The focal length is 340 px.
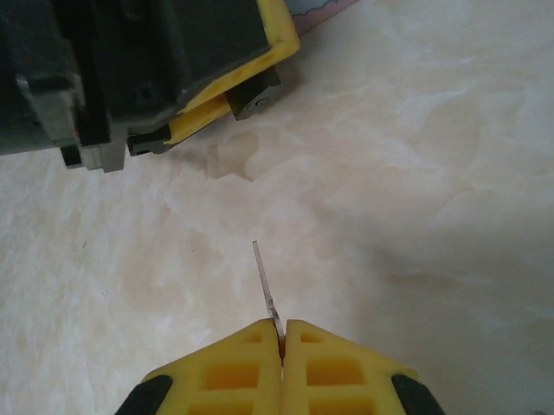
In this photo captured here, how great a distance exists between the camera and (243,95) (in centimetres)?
14.7

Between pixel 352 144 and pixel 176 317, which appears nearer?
pixel 352 144

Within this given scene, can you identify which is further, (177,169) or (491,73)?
(177,169)

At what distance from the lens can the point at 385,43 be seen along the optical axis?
14.0cm

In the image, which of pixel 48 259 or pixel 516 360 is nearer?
pixel 516 360

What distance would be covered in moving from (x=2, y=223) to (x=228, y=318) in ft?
1.316

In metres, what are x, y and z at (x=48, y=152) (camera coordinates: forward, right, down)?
(0.368, -0.249, -0.064)

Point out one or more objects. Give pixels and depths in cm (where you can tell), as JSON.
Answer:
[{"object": "thin silvery metal key", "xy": [264, 280]}, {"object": "marble-patterned tabletop", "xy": [415, 173], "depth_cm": 11.9}]

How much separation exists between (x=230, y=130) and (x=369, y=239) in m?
0.102

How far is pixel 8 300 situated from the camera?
1.069ft

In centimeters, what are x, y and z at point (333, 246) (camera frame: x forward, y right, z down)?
(13.1, 2.2, 1.4)

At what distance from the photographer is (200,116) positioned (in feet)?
0.499

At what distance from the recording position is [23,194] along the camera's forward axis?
38.4 cm

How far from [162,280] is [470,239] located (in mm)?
153

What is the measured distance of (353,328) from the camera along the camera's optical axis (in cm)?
11.8

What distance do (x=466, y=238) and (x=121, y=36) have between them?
12.2 centimetres

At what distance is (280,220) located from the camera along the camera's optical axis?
0.491 ft

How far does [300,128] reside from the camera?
0.514 ft
